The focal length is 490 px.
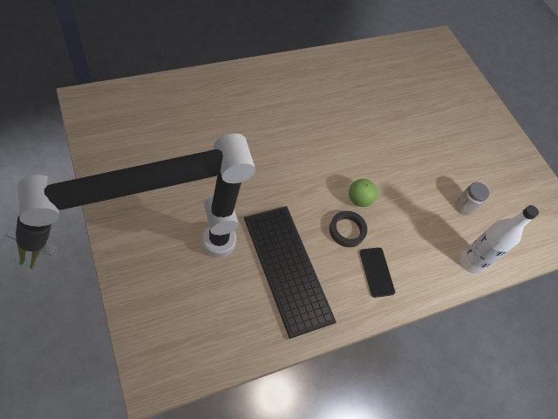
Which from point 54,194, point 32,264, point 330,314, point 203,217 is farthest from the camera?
point 203,217

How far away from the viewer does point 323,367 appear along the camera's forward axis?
212.0 cm

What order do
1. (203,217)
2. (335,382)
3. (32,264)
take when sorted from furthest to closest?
(335,382), (203,217), (32,264)

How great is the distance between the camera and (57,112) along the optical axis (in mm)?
2576

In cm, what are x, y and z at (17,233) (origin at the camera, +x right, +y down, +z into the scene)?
(-54.1, 5.0, 102.5)

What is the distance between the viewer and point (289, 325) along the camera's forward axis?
1.25 metres

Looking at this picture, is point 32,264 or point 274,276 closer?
point 32,264

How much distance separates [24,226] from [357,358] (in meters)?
1.56

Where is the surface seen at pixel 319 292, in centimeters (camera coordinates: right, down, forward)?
(10.7, 21.9, 130.3)

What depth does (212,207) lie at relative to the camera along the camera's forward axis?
116.8cm

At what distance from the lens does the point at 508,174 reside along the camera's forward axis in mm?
1617

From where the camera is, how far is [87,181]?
3.169 feet

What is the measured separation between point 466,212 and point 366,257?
1.180 feet

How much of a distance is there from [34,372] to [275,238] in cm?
125.3

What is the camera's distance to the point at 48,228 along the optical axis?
3.380ft

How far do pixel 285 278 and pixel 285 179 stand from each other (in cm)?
32.5

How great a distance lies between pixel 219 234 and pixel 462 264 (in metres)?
0.71

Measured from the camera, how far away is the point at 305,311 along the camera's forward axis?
127.0 cm

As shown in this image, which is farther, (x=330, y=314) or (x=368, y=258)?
(x=368, y=258)

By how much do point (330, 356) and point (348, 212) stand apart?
37.58 inches

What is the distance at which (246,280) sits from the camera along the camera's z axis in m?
1.31

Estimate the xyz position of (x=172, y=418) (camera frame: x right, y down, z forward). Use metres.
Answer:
(-0.418, 0.818, 1.938)

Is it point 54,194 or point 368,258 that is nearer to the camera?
point 54,194
